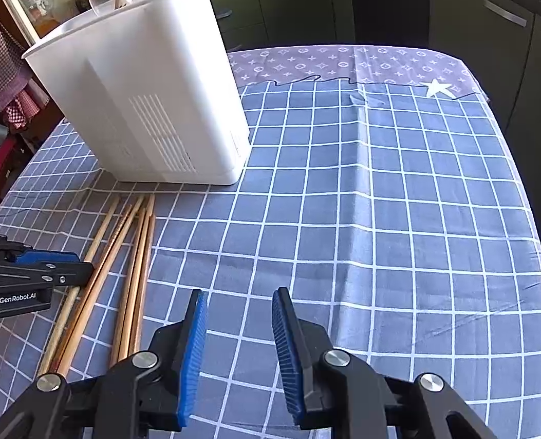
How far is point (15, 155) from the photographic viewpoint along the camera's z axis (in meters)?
1.139

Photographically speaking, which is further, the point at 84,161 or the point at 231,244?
the point at 84,161

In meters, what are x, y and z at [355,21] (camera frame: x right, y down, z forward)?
(0.442, -0.967, 1.297)

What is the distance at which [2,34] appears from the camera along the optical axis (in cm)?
71.1

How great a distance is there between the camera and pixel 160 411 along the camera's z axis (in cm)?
6.2

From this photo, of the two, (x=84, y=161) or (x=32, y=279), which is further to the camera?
(x=84, y=161)

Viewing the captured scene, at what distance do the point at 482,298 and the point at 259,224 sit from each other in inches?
6.44

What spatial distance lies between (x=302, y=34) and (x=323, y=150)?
168.2 cm

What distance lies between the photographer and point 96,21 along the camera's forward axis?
13.4cm

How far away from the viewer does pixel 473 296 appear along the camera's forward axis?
6.54 inches

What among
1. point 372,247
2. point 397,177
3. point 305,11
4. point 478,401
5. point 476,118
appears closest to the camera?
point 478,401

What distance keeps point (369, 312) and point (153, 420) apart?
0.143 m

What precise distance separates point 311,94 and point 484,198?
0.196 meters

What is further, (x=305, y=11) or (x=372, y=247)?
(x=305, y=11)

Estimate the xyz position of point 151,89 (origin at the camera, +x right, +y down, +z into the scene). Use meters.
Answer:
(-0.073, -0.083, 0.177)

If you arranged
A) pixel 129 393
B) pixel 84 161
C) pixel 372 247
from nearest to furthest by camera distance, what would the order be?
pixel 129 393 → pixel 372 247 → pixel 84 161

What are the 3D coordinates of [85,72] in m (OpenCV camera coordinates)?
(-0.120, -0.100, 0.167)

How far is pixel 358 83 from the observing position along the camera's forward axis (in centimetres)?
30.8

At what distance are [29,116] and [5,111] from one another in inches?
5.42

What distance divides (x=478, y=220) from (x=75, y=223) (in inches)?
13.61

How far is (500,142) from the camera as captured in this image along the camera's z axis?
0.231 m

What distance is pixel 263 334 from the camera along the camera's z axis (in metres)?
0.179

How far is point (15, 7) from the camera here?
650 millimetres
